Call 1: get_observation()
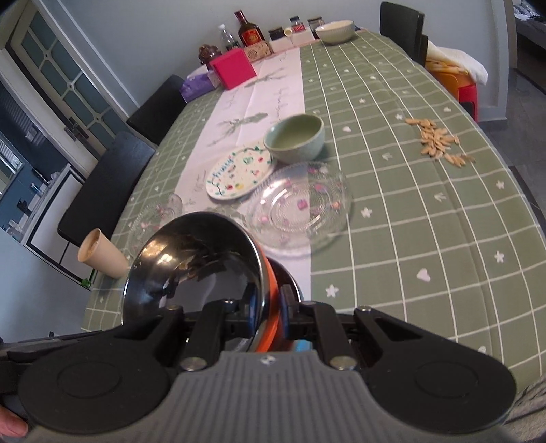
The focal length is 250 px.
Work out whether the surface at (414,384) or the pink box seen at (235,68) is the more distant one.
The pink box seen at (235,68).

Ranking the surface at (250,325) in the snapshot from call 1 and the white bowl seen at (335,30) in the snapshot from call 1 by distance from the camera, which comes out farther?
The white bowl seen at (335,30) in the snapshot from call 1.

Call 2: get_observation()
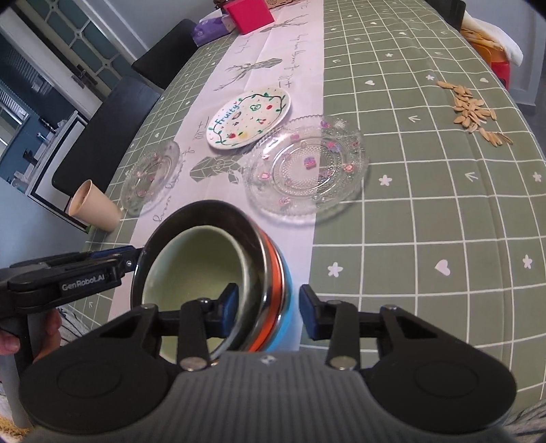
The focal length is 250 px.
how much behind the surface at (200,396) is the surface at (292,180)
9.8 inches.

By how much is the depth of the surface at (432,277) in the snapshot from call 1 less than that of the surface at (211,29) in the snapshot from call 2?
19.2 inches.

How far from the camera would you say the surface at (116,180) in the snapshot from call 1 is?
25.3 inches.

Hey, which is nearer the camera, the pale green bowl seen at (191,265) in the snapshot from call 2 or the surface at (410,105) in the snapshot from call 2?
The pale green bowl seen at (191,265) in the snapshot from call 2.

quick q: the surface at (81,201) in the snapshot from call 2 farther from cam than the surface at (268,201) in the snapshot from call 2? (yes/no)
Yes.

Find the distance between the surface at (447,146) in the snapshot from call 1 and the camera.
11.9 inches.

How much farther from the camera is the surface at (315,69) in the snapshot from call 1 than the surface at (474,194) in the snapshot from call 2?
17.5 inches.

